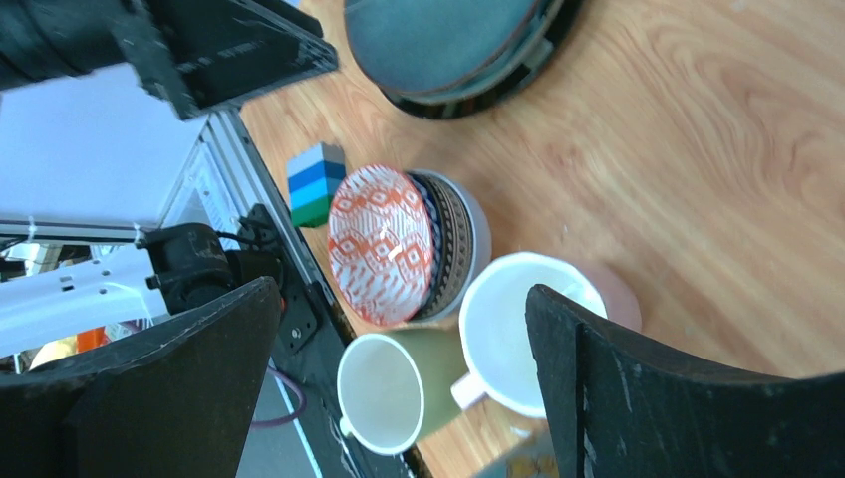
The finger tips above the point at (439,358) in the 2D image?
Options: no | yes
yes

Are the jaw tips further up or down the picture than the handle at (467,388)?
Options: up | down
up

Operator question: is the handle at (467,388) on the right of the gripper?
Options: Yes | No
Yes

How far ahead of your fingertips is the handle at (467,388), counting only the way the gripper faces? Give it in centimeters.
1.1 cm

